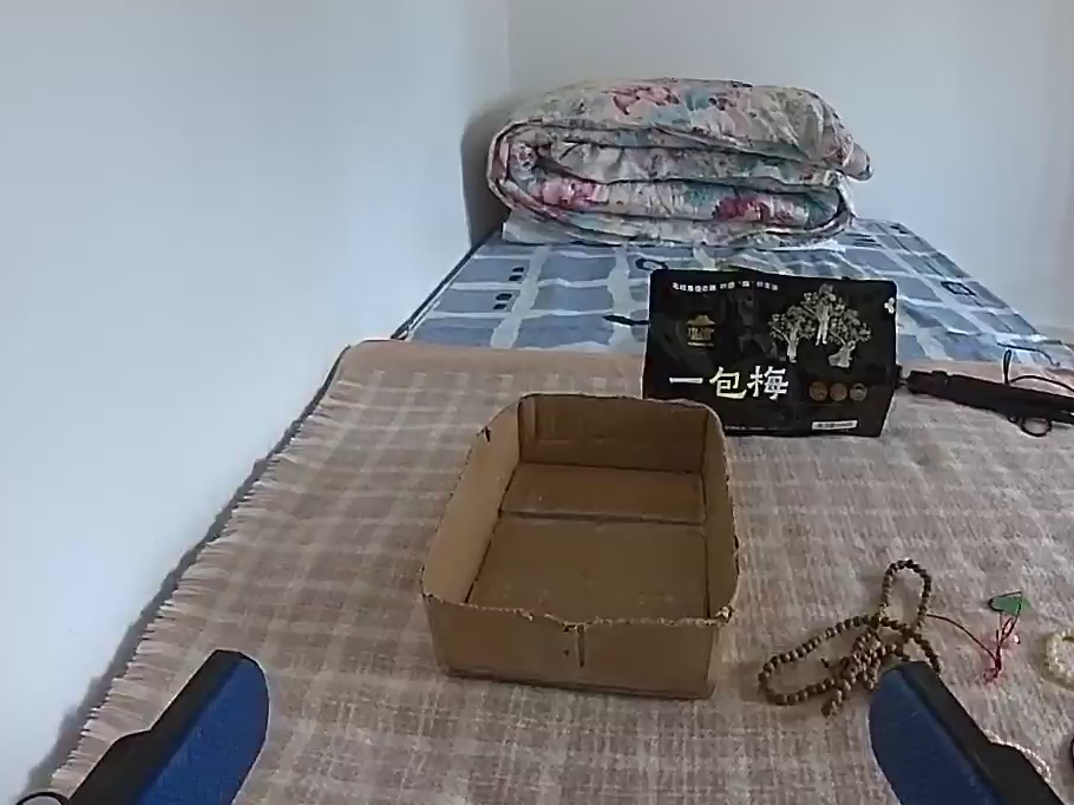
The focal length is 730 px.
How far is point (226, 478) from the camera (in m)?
0.576
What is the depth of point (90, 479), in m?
0.400
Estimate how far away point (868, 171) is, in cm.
128.6
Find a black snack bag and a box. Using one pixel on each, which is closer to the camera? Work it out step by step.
Black snack bag: pixel (778, 351), depth ≈ 63.6 cm
Box: pixel (581, 558), depth ≈ 50.2 cm
Depths: 50.2 < 63.6
Closer: box
